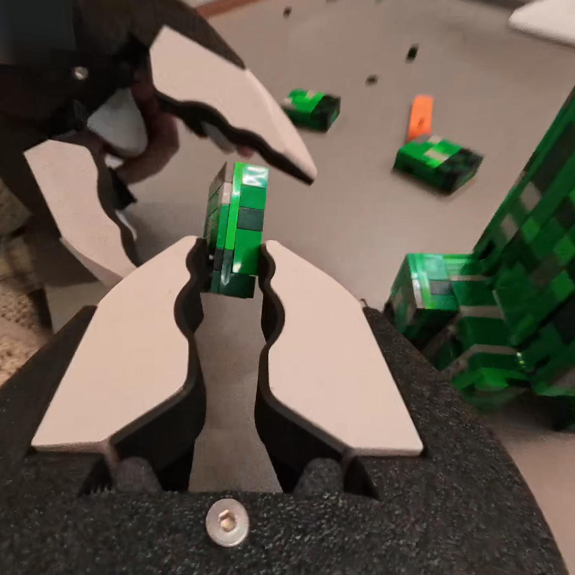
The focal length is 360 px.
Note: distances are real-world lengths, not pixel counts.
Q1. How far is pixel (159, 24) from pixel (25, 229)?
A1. Approximately 21.5cm.

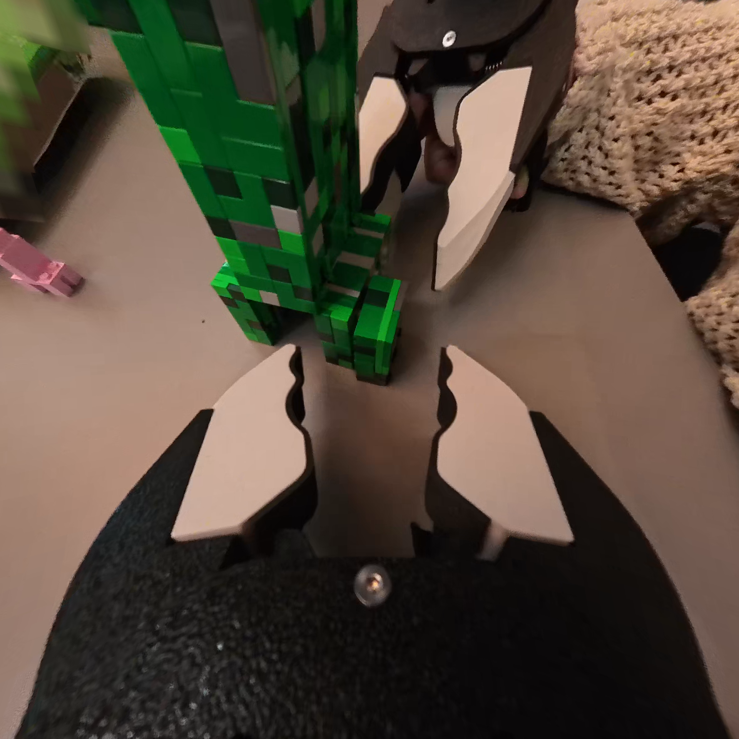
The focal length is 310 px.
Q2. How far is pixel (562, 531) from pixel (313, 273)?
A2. Approximately 10.3cm.

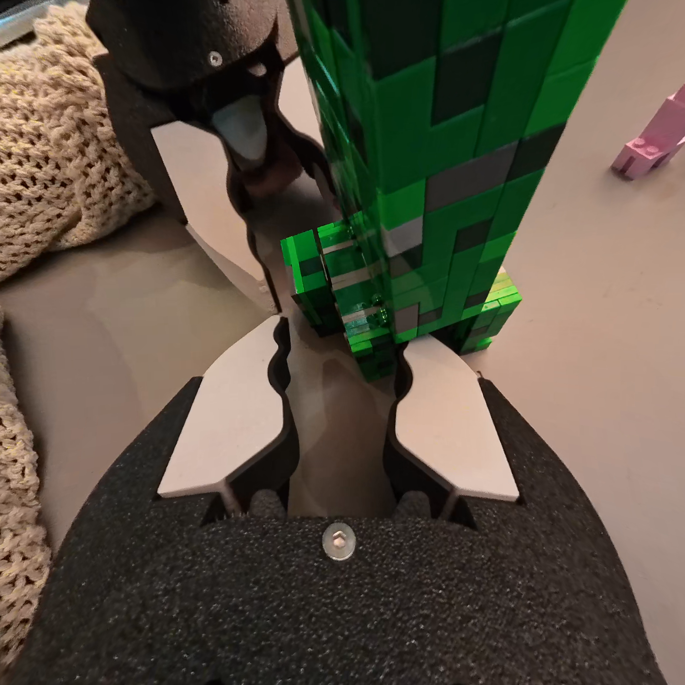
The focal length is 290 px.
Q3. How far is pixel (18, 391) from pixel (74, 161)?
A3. Approximately 16.2cm.

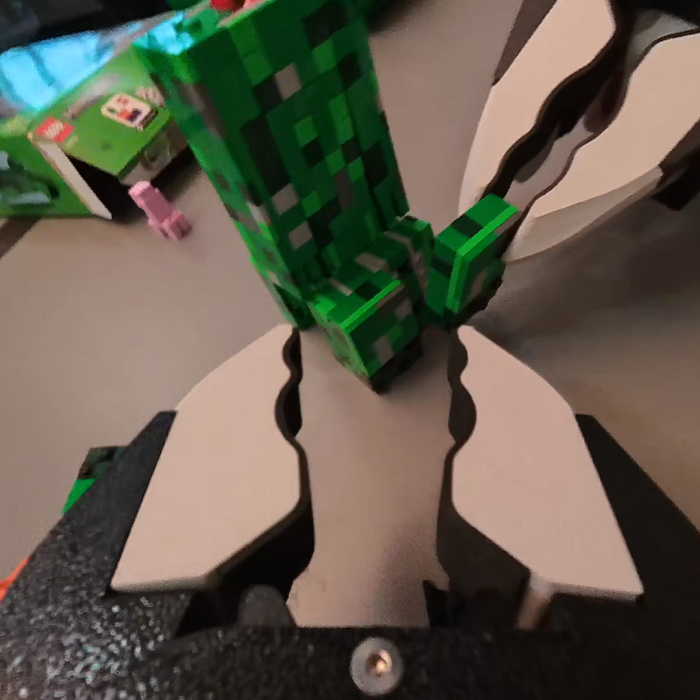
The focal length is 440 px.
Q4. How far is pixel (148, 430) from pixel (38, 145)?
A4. Approximately 36.2cm.

